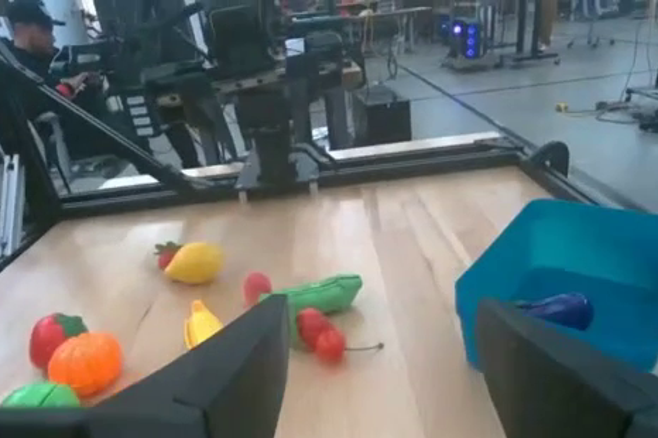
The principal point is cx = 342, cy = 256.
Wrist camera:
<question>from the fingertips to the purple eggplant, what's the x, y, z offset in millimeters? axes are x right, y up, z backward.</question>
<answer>(160, -24, -238)</answer>
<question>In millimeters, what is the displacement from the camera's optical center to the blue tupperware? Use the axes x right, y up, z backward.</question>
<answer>(240, 0, -414)</answer>
